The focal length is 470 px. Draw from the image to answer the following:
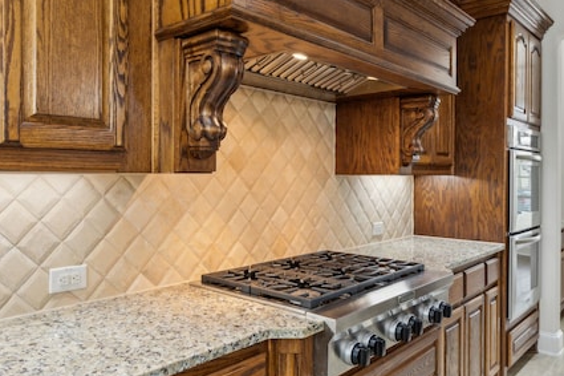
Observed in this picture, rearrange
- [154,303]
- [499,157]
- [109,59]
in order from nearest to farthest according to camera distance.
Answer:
[109,59]
[154,303]
[499,157]

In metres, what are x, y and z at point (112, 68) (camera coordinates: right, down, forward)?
(-0.52, -0.36, 1.40)

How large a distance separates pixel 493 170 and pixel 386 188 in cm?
72

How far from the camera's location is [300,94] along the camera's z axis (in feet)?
8.25

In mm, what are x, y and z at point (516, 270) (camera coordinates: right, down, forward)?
(1612, 563, 3262)

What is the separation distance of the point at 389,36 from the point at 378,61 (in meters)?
0.18

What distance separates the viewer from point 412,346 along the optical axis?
1.95 m

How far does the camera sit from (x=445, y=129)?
310 centimetres

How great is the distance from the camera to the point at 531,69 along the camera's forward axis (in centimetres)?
352

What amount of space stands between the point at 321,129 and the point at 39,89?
1715 mm

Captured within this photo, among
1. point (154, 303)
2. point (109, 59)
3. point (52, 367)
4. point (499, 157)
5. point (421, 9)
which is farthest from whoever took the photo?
point (499, 157)

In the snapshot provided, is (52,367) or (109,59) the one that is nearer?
(52,367)

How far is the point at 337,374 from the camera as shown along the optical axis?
5.09ft

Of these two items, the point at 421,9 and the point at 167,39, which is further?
the point at 421,9

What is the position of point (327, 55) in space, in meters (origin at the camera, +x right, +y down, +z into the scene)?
(0.17, -0.51, 1.79)

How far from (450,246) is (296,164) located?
1.25m

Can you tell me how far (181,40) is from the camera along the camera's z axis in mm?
1549

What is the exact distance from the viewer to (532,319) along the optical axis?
3.66 metres

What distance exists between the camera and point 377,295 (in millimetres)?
1802

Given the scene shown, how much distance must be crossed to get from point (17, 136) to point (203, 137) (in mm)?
544

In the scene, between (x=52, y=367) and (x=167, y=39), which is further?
(x=167, y=39)

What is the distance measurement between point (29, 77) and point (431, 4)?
1834 mm

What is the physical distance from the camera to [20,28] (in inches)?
47.7
